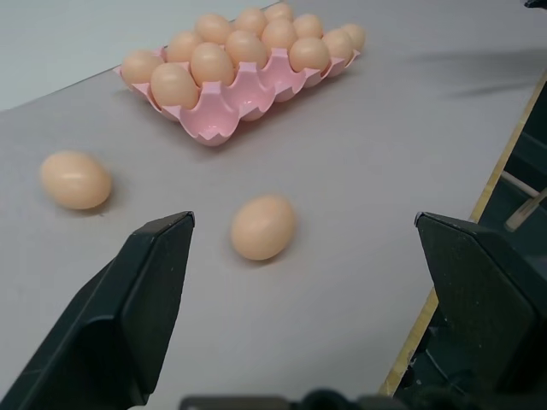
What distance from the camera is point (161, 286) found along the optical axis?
0.243 ft

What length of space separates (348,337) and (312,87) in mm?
268

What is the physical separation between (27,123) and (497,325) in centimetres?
36.5

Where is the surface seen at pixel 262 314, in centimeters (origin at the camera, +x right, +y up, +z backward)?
(-0.7, -6.6, -20.4)

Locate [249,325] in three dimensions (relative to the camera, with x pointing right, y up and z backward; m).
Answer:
(-0.014, -0.071, -0.199)

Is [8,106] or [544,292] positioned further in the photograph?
[8,106]

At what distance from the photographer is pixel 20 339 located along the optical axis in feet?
0.61

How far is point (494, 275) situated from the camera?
0.226 feet

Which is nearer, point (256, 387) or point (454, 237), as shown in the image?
point (454, 237)

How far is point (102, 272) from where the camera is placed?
0.223 feet

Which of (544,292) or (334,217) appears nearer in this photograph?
(544,292)

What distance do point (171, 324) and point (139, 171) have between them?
0.22m

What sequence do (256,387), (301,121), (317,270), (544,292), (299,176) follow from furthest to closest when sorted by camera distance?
1. (301,121)
2. (299,176)
3. (317,270)
4. (256,387)
5. (544,292)

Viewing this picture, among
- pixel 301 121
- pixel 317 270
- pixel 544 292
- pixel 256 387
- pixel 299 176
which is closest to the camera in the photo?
pixel 544 292

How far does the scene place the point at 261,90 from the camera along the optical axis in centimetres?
31.5

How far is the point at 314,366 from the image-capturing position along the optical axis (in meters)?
0.19

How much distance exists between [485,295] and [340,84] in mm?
343

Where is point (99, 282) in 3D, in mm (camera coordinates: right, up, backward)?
(-34, -15, -65)

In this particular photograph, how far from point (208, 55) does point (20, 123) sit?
0.18m

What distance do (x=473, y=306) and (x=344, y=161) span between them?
0.754 ft

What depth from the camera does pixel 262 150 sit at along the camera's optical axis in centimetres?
29.6

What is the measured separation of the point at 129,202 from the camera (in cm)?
24.9

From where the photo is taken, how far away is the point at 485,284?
0.233ft
